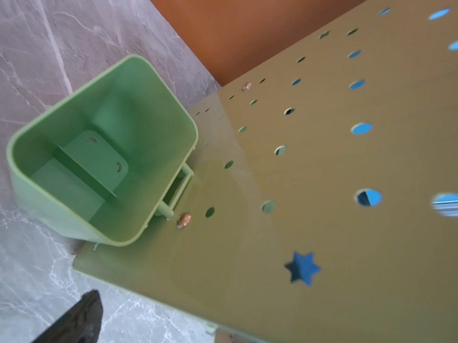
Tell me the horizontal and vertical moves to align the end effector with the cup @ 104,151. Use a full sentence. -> In the plane at right angles to the fingers, the tool must move to align with the cup @ 104,151 by 90 millimetres left and 25 millimetres up.
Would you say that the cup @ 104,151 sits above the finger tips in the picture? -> Yes.
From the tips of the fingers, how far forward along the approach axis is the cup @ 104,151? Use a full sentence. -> Moving straight along its axis, the tool tip reaches the level of the cup @ 104,151 after 124 millimetres.
